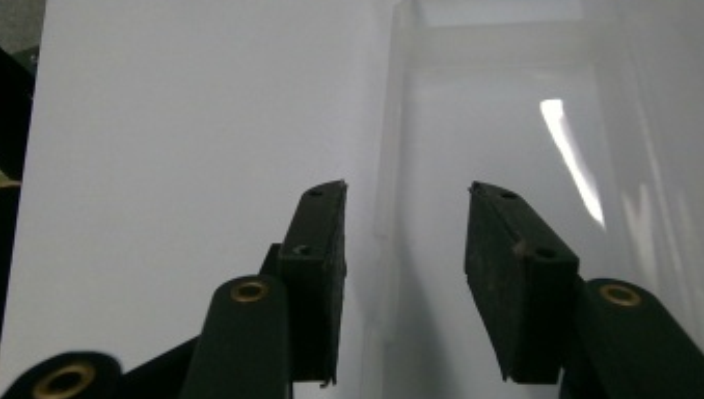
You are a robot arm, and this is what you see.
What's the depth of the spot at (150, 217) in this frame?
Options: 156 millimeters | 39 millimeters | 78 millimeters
156 millimeters
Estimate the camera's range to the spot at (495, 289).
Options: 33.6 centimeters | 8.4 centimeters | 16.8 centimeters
8.4 centimeters
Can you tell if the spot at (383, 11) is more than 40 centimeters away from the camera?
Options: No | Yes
No
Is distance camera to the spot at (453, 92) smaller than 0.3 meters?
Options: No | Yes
Yes
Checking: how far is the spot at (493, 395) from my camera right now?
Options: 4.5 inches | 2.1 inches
4.5 inches
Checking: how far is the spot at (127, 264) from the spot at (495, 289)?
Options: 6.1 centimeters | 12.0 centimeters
12.0 centimeters
